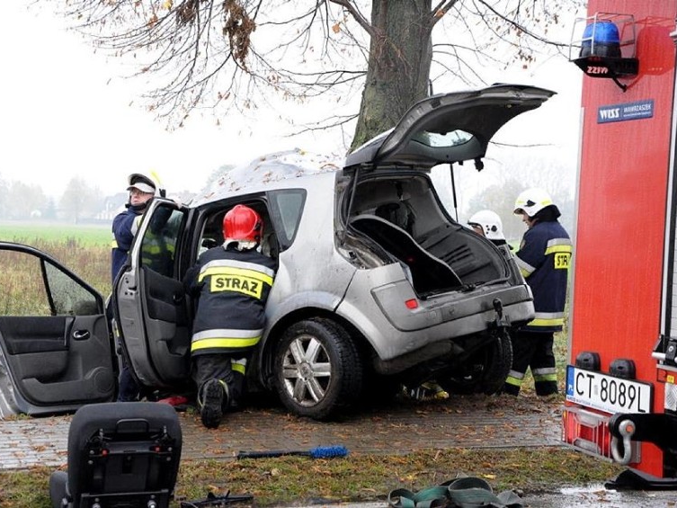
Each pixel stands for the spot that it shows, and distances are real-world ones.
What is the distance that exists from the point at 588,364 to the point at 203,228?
422 cm

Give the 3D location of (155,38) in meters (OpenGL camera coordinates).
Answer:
(-2.35, 2.77, -12.49)

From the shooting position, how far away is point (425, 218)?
8408 mm

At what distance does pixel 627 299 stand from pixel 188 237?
444cm

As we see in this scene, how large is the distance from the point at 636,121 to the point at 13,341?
5.44 meters

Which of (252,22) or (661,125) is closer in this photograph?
(661,125)

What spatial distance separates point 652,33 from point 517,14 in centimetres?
954

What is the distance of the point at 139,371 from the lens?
7.59 meters

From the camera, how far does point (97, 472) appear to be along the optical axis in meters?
4.40

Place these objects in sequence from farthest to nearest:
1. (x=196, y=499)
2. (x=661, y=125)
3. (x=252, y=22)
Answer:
(x=252, y=22), (x=196, y=499), (x=661, y=125)

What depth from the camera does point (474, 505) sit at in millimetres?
5166

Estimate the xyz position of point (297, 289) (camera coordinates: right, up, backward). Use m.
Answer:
(-0.32, -0.27, -7.49)

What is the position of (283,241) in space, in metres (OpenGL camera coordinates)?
(-0.43, 0.10, -7.67)

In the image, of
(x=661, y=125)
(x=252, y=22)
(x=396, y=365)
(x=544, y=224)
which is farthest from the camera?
(x=252, y=22)

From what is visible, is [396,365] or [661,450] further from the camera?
[396,365]

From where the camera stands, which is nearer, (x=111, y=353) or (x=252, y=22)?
(x=111, y=353)

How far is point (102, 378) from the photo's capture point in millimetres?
8265

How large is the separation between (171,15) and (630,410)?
9.25m

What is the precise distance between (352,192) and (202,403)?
1953mm

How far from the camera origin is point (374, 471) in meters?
5.99

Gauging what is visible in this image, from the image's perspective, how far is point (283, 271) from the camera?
300 inches

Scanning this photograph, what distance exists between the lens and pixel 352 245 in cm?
749

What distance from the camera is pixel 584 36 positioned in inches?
186
